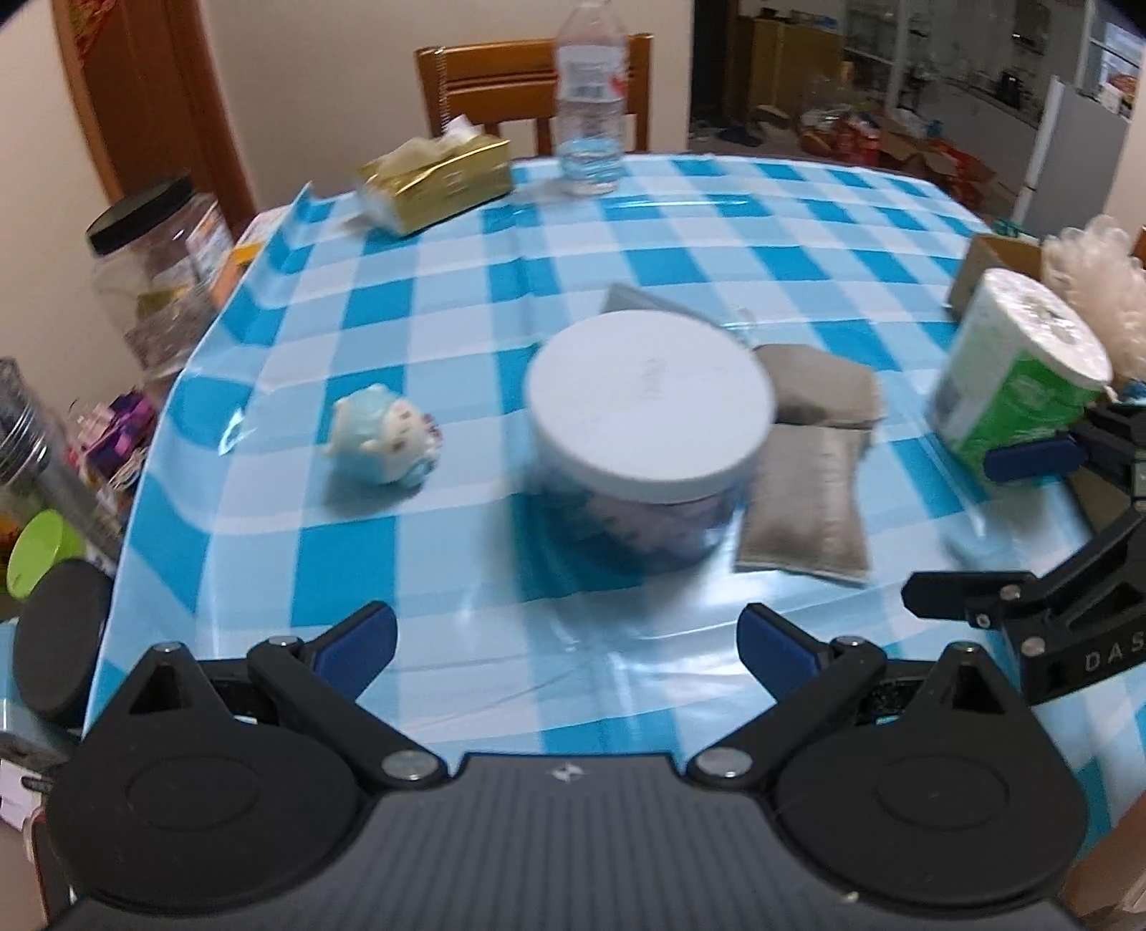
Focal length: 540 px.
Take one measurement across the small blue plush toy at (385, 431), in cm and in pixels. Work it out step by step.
Actual size ≈ 4.6 cm
Endpoints: (376, 485), (393, 392)
Apparent size = sqrt((393 - 376)^2 + (485 - 392)^2) = 95 px
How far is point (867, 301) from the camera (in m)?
0.363
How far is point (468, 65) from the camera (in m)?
0.662
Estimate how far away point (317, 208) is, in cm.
50.1
